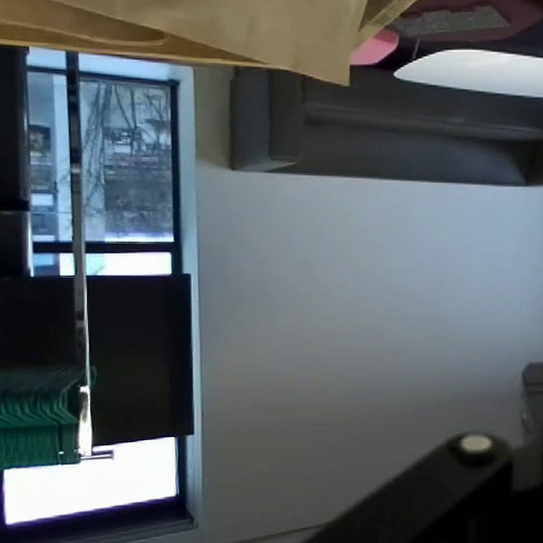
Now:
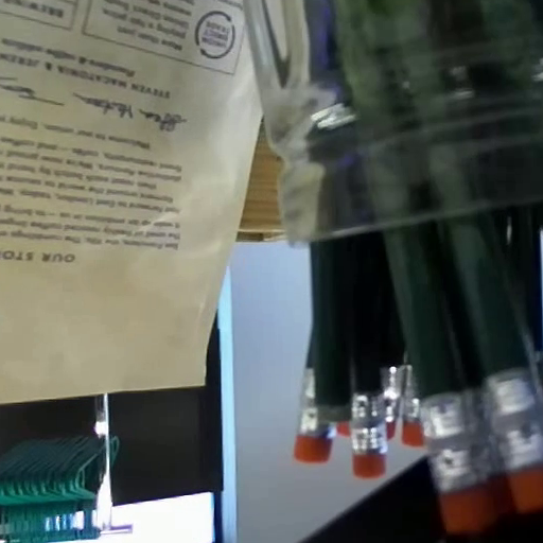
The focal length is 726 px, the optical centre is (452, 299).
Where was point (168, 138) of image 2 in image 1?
out of view
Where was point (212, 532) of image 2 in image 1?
[176, 481]
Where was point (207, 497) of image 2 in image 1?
[171, 443]
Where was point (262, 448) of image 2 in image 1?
[228, 393]
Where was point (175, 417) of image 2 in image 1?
[150, 355]
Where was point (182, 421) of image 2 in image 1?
[156, 360]
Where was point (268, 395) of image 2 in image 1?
[235, 346]
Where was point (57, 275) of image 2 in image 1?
out of view
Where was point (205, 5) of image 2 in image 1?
out of view
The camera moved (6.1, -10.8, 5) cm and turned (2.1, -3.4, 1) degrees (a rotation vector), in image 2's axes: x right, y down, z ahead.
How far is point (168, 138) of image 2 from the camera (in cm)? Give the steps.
Same point in image 1: out of view, so can't triangulate
Depth by eye ≈ 21.2 cm
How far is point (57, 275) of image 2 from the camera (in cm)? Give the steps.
Same point in image 1: out of view, so can't triangulate
Depth by eye ≈ 20.9 cm
